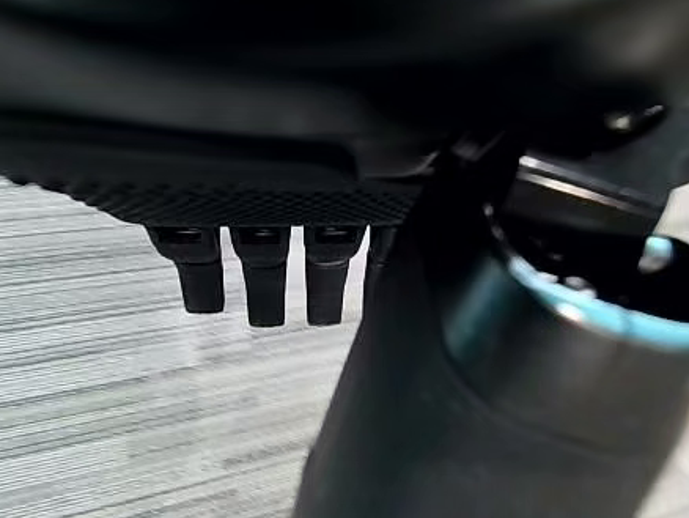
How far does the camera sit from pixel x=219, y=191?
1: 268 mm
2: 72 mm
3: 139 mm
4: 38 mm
2
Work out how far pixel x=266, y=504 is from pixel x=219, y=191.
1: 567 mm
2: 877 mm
1
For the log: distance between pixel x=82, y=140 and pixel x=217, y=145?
16 mm
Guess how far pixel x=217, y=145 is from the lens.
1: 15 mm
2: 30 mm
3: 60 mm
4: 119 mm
3
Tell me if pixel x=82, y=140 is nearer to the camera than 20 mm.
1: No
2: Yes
1
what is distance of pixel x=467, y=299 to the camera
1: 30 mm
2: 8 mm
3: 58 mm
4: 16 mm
3
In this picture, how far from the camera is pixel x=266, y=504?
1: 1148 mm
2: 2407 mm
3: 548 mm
3
